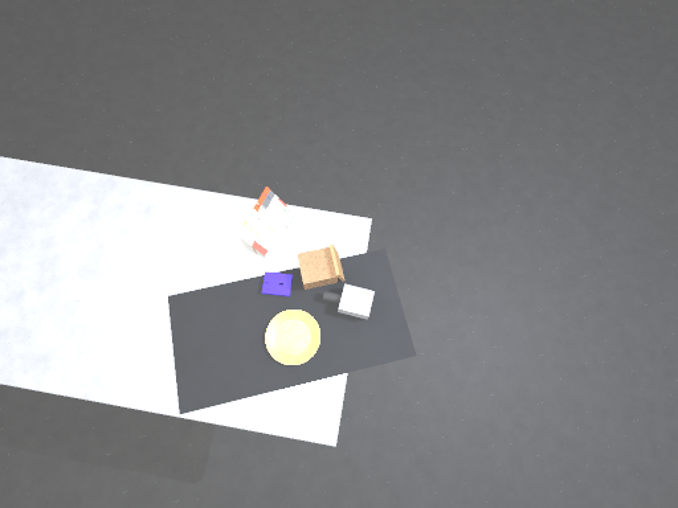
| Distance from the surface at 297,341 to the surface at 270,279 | 6.8 inches |
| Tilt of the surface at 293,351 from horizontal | 4° |
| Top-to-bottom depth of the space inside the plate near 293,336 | 0.3 inches |
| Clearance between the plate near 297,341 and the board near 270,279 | 1.4 inches |
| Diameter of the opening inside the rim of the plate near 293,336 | 5.3 inches |
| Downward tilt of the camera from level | 71° |
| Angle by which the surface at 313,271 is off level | 0° |
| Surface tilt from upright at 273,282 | 90° |
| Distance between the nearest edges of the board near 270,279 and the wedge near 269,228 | 1.5 inches |
